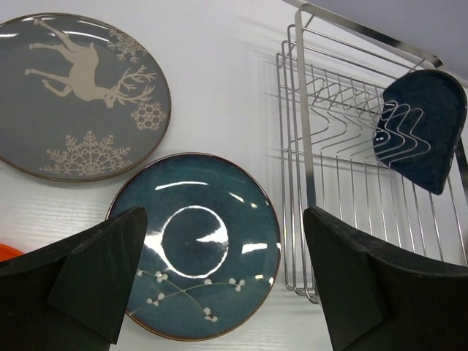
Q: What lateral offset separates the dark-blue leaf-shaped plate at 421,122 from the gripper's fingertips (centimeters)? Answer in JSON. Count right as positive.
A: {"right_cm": 30}
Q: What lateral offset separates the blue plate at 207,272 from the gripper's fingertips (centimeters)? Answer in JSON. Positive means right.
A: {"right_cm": -3}
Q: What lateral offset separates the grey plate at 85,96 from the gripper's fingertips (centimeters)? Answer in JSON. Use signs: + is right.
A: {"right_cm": -18}
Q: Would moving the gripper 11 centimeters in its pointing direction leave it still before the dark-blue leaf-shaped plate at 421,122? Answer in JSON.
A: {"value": true}
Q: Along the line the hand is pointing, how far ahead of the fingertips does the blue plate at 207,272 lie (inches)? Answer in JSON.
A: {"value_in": 2}
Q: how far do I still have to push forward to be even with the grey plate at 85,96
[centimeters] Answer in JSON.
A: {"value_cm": 21}
